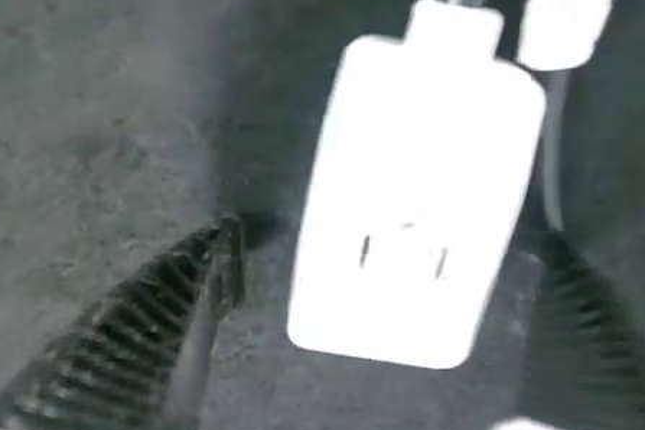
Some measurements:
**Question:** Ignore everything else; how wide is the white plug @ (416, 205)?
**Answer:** 30 millimeters

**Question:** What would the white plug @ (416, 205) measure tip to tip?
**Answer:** 56 millimeters

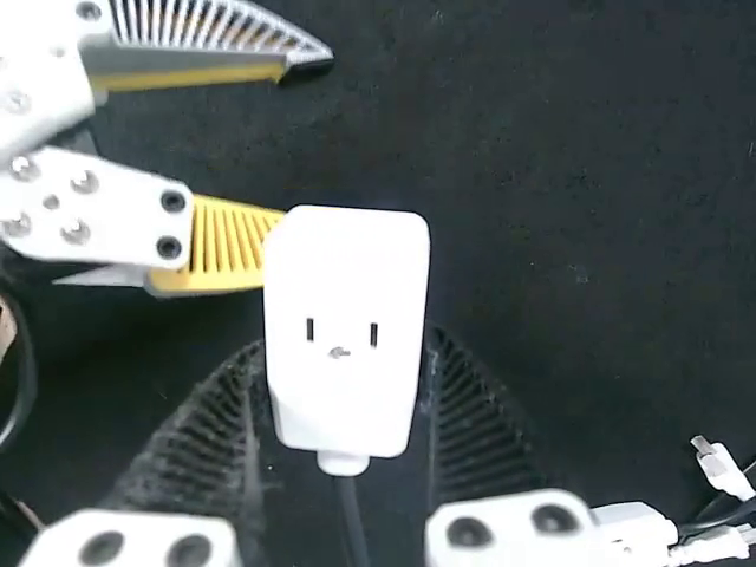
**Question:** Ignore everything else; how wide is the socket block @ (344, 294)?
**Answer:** 33 millimeters

